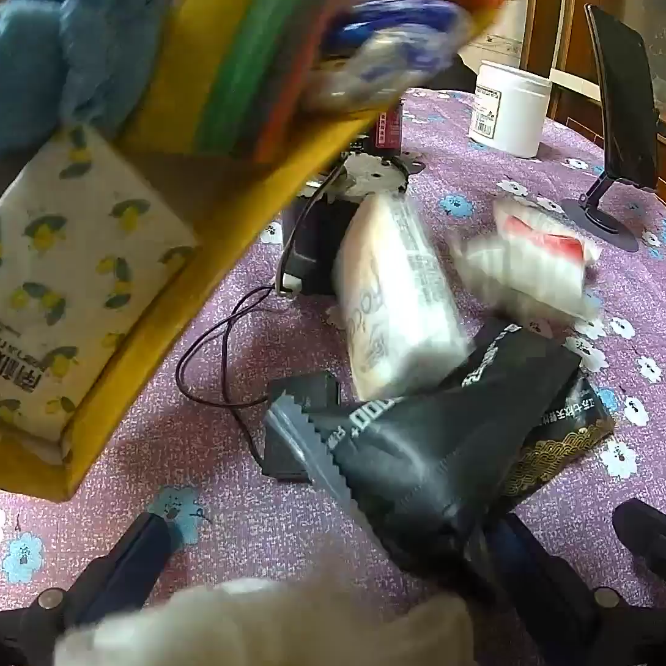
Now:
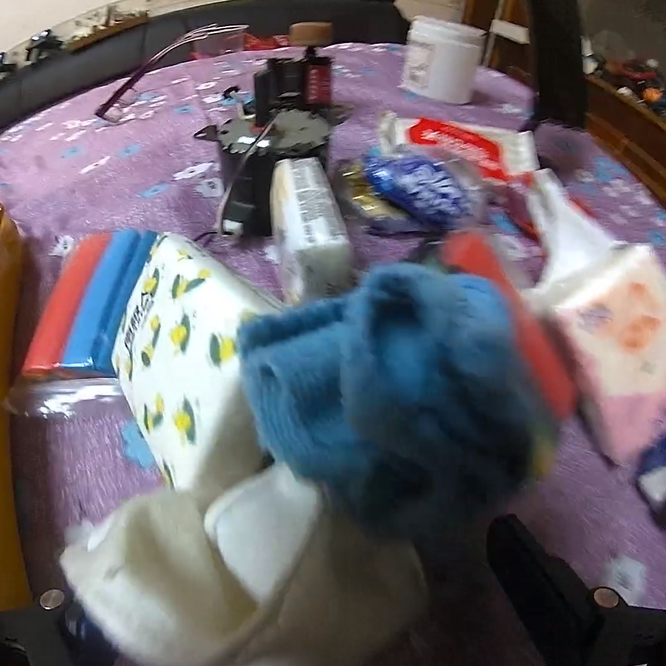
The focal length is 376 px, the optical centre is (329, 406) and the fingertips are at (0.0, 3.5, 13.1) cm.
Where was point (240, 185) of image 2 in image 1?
[303, 234]
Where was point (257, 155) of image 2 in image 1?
[325, 202]
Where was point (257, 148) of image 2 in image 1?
[325, 193]
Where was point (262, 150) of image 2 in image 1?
[330, 196]
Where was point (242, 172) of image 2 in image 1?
[306, 219]
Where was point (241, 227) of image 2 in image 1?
[300, 284]
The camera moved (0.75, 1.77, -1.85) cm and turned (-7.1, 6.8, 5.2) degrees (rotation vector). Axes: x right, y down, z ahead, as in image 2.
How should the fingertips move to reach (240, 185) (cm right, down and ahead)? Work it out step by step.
Match in image 1: (303, 234)
Lens distortion: too large to triangulate
Estimated depth: about 15.4 cm
Right of the camera: about -4.2 cm
Down from the camera: about -10.6 cm
Offset = (right, down, depth) - fingertips = (-4.2, -10.6, 15.4) - (0.0, 3.5, 13.1) = (-4.2, -14.1, 2.3) cm
Would the fingertips close on that exact spot? no
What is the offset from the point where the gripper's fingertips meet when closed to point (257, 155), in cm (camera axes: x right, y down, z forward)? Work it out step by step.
Match in image 1: (325, 202)
Lens distortion: too large to triangulate
Estimated depth: about 14.2 cm
Right of the camera: about -3.3 cm
Down from the camera: about -11.5 cm
Offset = (right, down, depth) - fingertips = (-3.3, -11.5, 14.2) - (0.0, 3.5, 13.1) = (-3.3, -15.0, 1.1) cm
Would the fingertips close on that exact spot? no
